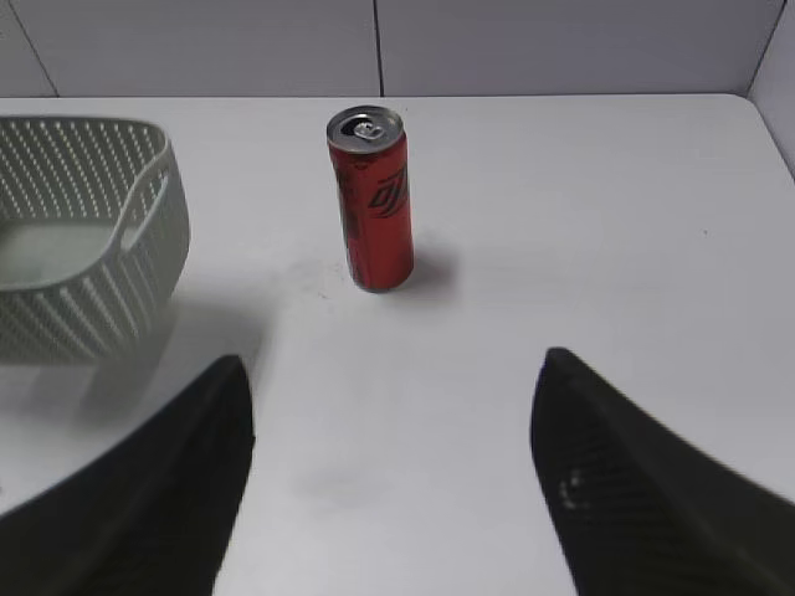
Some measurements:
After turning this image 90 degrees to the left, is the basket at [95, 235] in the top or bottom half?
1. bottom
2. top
1. bottom
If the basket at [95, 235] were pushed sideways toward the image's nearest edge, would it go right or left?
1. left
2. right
1. left
